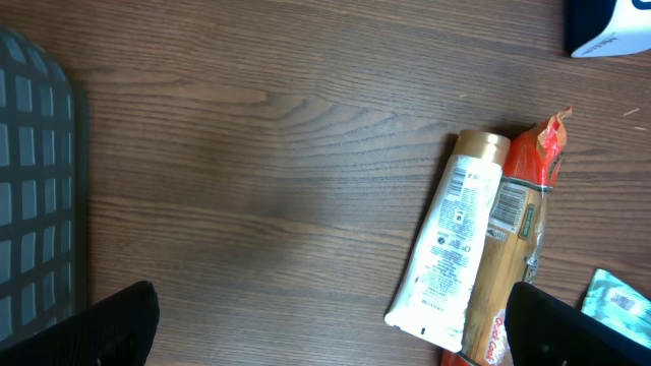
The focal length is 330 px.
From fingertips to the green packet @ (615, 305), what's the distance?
About 42.6 centimeters.
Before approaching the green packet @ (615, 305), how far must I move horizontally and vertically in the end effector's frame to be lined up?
Right by 31.8 centimeters, then down by 20.6 centimeters.
